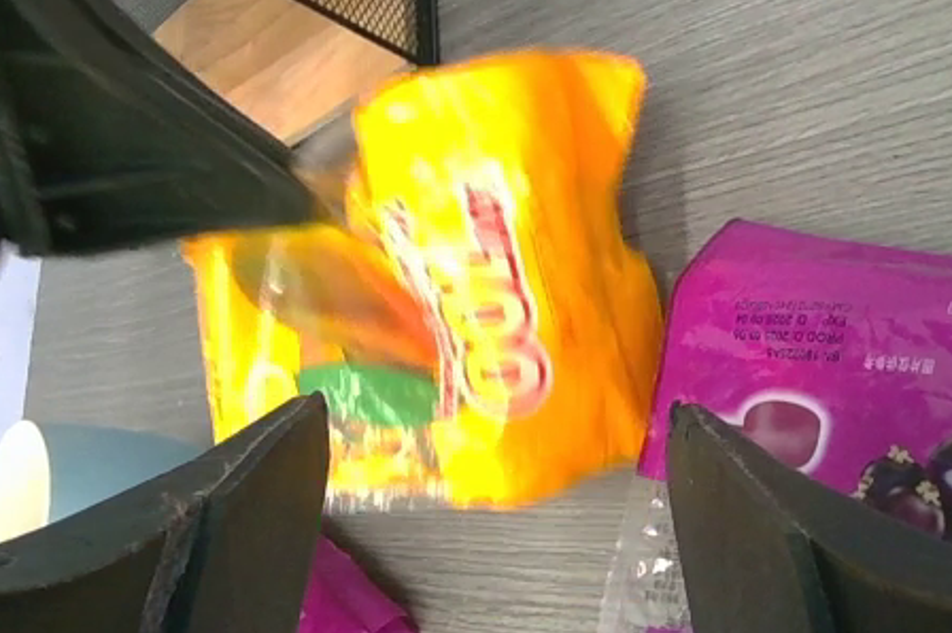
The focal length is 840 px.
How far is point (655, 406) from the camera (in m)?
0.24
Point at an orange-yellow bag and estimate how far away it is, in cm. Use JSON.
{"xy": [472, 326], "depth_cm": 24.0}
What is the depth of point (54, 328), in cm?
66.7
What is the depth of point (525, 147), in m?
0.23
